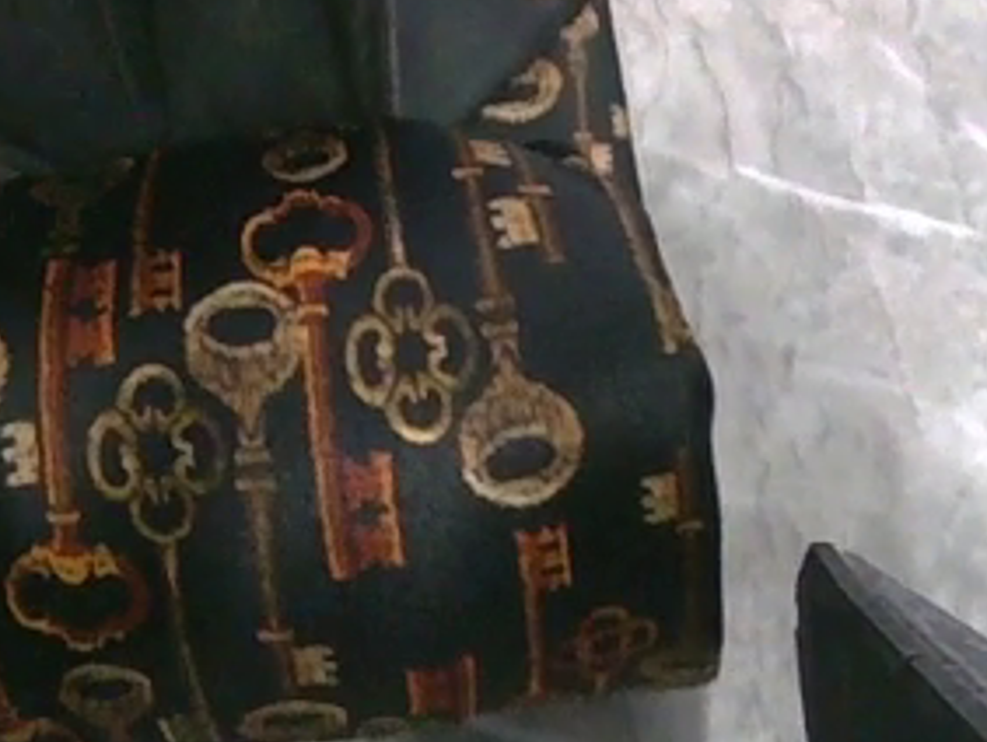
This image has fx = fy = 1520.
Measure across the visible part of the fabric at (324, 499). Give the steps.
Physical size ≈ 5.2 cm
Endpoints: (265, 140), (363, 734)
Apparent size = √((363 − 265)² + (734 − 140)²) = 602 px
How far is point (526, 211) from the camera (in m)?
0.128
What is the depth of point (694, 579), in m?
0.125
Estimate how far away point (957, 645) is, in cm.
11.5
